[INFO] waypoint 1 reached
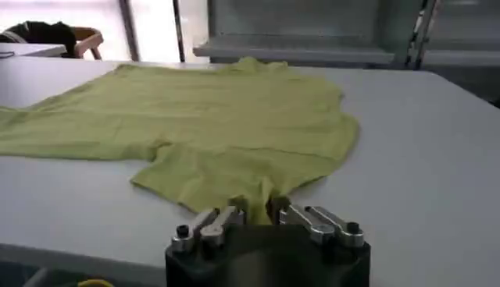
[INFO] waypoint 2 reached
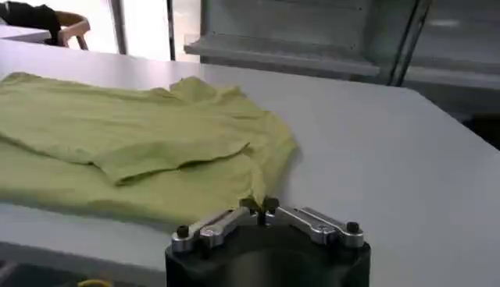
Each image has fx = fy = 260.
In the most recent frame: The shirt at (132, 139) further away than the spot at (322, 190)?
Yes.
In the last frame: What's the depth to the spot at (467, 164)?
36 cm.
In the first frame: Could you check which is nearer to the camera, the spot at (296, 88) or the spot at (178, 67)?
The spot at (296, 88).
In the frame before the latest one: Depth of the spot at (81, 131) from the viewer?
35 cm.
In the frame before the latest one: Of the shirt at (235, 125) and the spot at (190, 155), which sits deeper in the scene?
The shirt at (235, 125).
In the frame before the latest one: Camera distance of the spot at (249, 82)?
54 cm.
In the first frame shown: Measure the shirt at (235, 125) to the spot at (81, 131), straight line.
21 cm.
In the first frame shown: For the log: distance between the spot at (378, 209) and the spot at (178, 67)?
60 cm.
